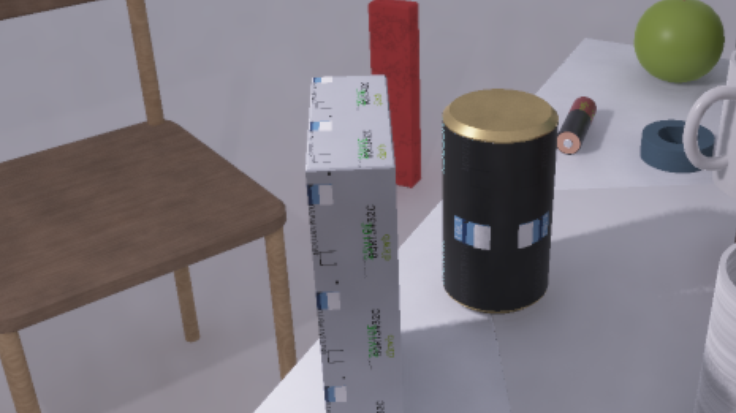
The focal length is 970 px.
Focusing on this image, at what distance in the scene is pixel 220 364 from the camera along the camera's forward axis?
183.9cm

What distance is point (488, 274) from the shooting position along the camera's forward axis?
0.561 meters

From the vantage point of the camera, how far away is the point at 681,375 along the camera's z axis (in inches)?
20.54

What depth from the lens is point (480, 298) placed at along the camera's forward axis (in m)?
0.571

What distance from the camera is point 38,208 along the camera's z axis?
1443 millimetres

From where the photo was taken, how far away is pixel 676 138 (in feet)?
2.485

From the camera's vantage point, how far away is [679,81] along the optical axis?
85.7 cm

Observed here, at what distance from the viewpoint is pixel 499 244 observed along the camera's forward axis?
1.803ft
